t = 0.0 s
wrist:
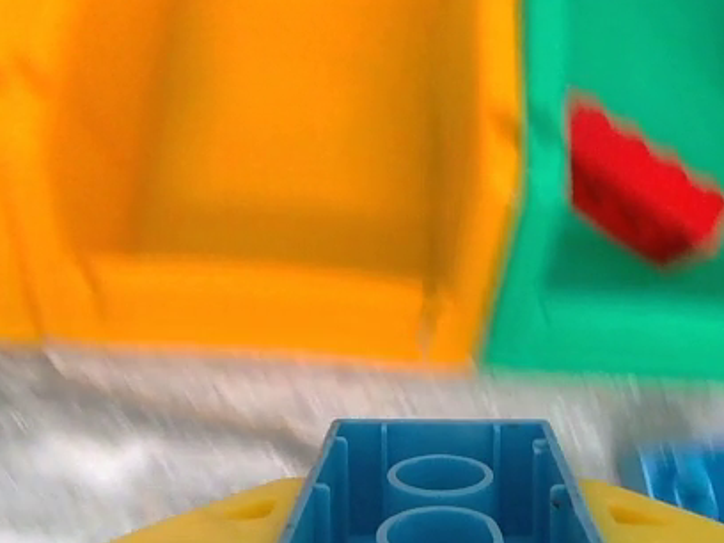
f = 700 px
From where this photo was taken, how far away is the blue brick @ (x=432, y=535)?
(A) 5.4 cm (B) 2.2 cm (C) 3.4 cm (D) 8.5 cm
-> (D)
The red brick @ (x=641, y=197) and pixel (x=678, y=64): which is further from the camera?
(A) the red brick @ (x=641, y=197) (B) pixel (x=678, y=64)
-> (B)
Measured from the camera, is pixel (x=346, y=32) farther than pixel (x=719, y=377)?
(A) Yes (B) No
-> (A)
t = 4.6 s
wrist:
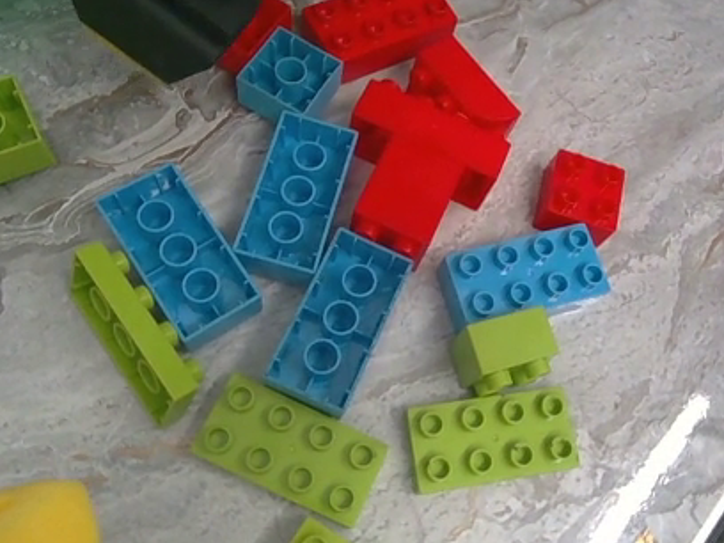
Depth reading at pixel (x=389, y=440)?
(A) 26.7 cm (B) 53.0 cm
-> (A)
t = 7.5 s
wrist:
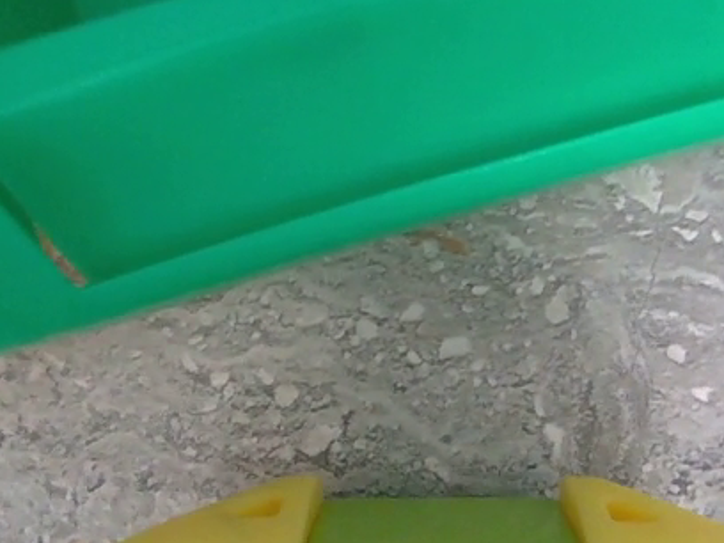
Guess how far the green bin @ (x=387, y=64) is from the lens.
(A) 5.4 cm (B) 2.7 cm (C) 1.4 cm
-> (A)
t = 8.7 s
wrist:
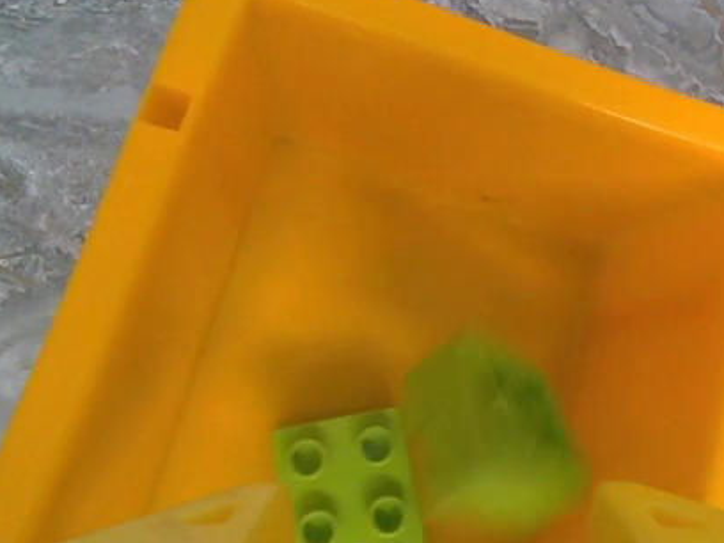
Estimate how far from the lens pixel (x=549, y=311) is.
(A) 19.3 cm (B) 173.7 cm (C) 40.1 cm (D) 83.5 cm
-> (A)
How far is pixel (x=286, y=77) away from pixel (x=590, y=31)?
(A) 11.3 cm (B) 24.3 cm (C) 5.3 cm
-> (A)
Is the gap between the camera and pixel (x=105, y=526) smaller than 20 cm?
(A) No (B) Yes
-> (B)
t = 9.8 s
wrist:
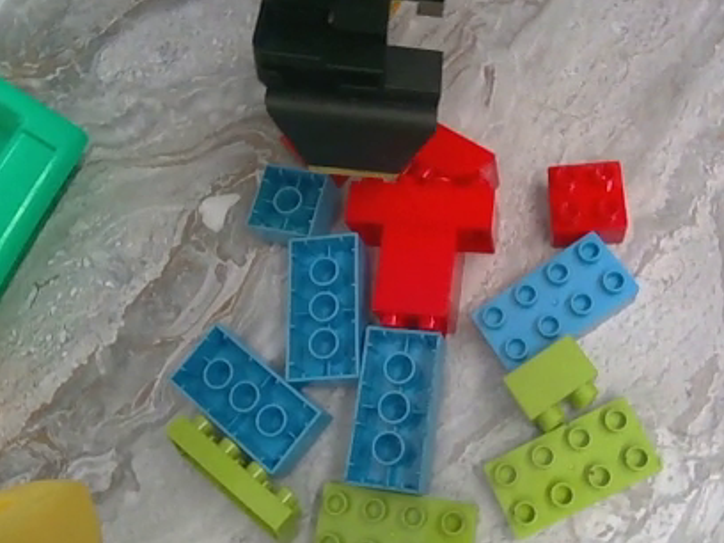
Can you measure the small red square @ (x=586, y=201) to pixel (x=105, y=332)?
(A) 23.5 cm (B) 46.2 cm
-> (A)
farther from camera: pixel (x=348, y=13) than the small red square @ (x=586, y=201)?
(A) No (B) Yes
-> (A)
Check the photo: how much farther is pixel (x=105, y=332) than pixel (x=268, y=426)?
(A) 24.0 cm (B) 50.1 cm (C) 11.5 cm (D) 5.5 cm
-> (D)
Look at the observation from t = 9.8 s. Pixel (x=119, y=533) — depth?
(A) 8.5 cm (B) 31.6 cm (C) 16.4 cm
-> (B)
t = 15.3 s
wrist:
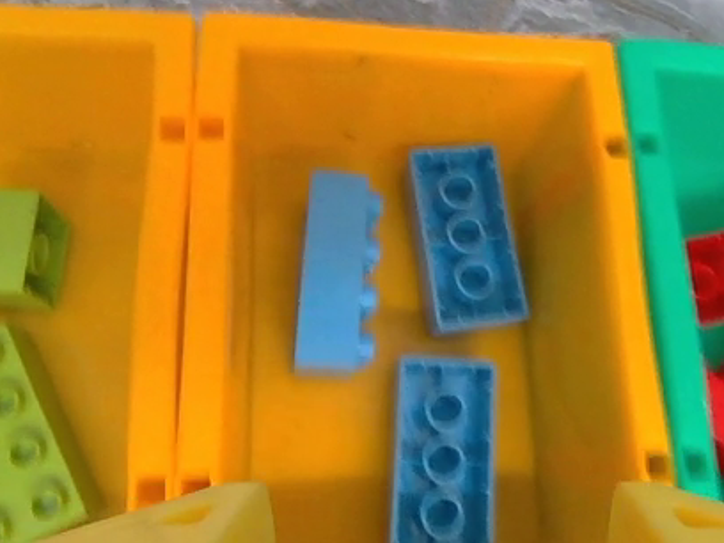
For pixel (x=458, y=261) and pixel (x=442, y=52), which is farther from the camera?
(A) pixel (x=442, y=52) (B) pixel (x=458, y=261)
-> (B)
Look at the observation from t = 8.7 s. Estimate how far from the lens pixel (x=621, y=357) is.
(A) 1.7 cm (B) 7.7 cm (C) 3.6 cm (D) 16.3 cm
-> (D)
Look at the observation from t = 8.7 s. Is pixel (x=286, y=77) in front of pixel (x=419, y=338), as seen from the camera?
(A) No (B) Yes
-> (B)
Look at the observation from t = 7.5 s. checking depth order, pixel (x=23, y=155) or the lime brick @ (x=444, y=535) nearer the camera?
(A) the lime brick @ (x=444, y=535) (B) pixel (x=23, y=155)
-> (B)
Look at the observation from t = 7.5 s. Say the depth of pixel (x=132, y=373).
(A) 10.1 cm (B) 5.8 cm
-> (A)
